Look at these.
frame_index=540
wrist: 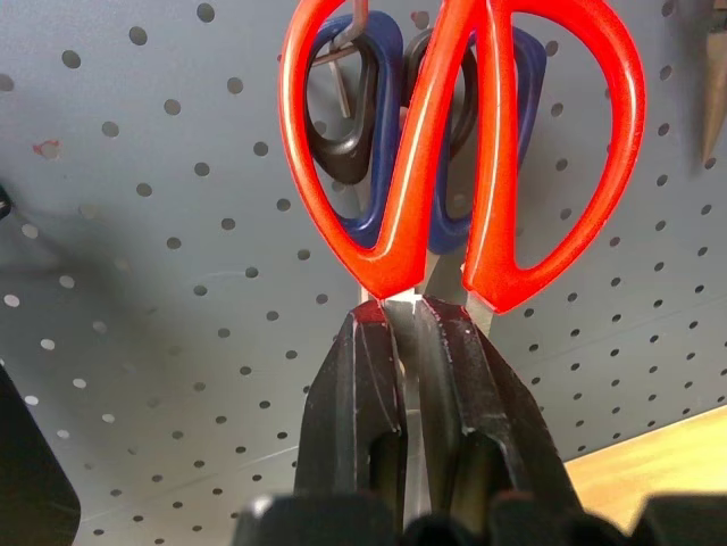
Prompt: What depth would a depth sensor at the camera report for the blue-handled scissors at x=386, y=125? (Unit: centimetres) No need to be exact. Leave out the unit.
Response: 14

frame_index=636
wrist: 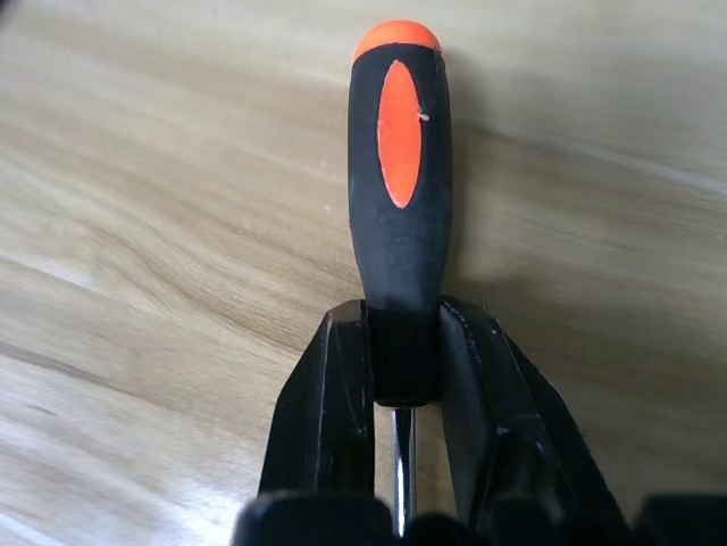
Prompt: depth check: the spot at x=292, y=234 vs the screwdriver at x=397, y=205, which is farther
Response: spot at x=292, y=234

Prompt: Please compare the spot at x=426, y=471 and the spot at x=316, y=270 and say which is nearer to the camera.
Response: spot at x=426, y=471

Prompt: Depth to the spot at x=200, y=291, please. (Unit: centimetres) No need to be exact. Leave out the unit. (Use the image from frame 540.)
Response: 20

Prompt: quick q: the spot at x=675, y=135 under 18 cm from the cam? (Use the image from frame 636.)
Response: Yes.

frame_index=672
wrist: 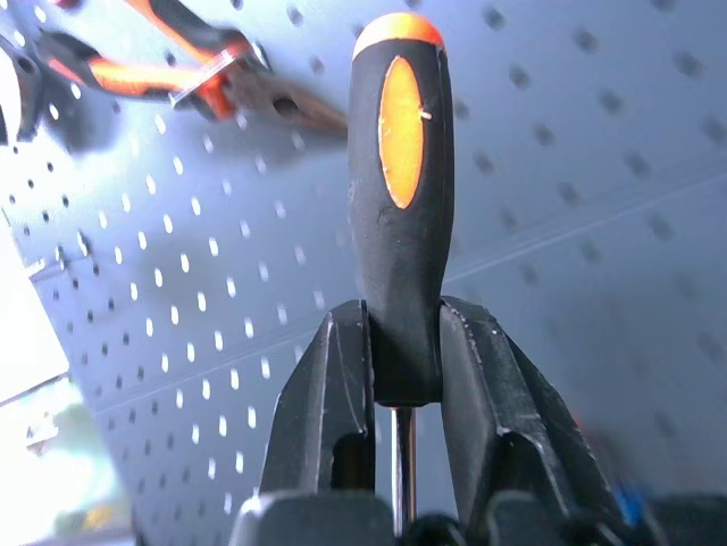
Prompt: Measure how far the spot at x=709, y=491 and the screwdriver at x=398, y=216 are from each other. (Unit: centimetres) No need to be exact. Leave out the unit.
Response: 17

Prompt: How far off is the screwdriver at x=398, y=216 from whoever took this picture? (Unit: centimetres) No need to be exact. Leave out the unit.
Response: 9

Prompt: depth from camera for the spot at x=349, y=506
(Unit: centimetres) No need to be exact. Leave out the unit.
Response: 5

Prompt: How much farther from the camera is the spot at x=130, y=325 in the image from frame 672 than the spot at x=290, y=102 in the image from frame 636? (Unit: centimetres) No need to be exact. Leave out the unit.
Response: 14

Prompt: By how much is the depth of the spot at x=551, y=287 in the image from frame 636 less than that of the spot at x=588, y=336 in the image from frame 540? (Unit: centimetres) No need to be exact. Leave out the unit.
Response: 13

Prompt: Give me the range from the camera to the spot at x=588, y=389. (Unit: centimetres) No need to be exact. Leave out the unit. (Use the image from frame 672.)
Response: 18

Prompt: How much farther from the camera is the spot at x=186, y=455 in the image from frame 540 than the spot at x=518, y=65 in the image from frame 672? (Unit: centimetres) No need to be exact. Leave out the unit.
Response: 8

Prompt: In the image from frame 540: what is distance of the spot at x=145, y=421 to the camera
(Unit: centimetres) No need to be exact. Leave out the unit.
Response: 23

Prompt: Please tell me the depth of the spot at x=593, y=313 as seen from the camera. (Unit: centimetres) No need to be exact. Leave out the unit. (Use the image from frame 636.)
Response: 11

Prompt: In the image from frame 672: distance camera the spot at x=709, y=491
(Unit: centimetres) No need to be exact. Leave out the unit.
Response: 16

